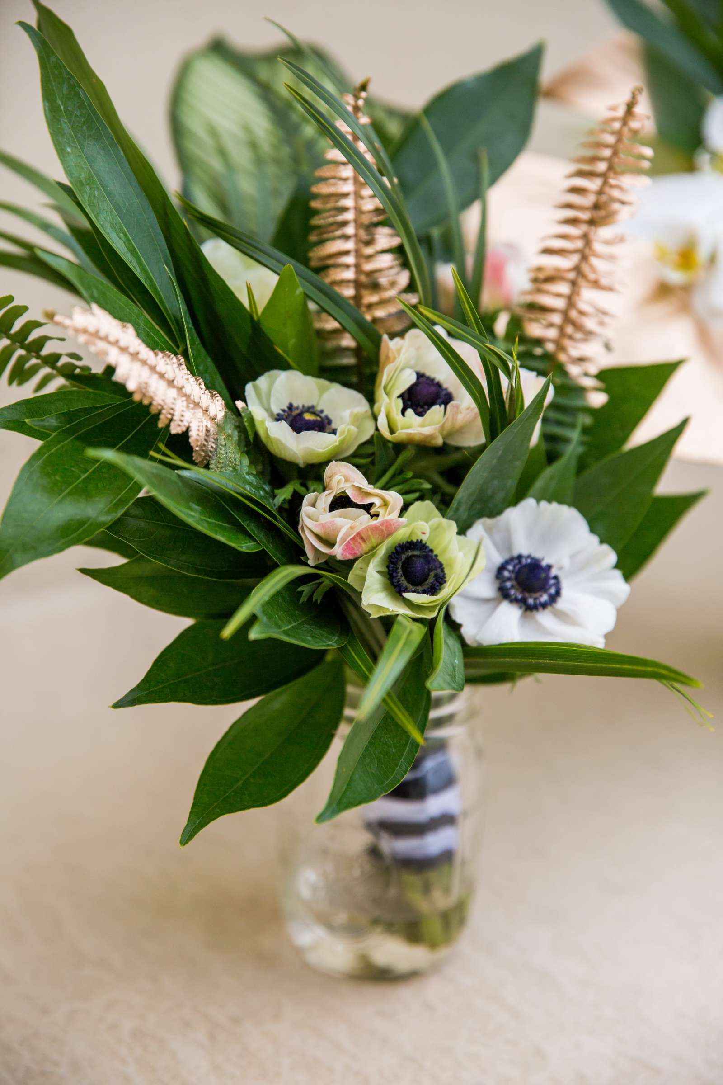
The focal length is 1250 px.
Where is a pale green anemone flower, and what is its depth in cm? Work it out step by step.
Position in the image: (416, 567)
Opposite edges: (362, 599), (467, 538)
Size in pixels = √((467 − 362)² + (599 − 538)²) = 121 px
Actual size ≈ 4.3 cm
Depth = focal length × actual size ÷ size in pixels = 1250 × 4.3 ÷ 121 = 44.4 cm
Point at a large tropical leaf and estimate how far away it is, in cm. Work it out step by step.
Position in the image: (217, 670)
Opposite edges: (115, 702), (319, 657)
Size in pixels = √((319 − 115)² + (702 − 657)²) = 209 px
Actual size ≈ 8.1 cm
Depth = focal length × actual size ÷ size in pixels = 1250 × 8.1 ÷ 209 = 48.4 cm
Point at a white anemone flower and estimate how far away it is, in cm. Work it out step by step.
Position in the image: (541, 579)
Opposite edges: (452, 599), (619, 573)
Size in pixels = √((619 − 452)² + (599 − 573)²) = 169 px
Actual size ≈ 6.5 cm
Depth = focal length × actual size ÷ size in pixels = 1250 × 6.5 ÷ 169 = 48.1 cm
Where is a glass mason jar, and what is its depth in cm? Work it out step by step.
Position in the image: (386, 857)
Opposite edges: (327, 970), (466, 701)
Size in pixels = √((466 − 327)² + (970 − 701)²) = 303 px
Actual size ≈ 14.3 cm
Depth = focal length × actual size ÷ size in pixels = 1250 × 14.3 ÷ 303 = 59.0 cm
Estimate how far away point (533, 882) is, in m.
0.67
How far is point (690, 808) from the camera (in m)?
0.72
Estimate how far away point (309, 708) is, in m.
0.50
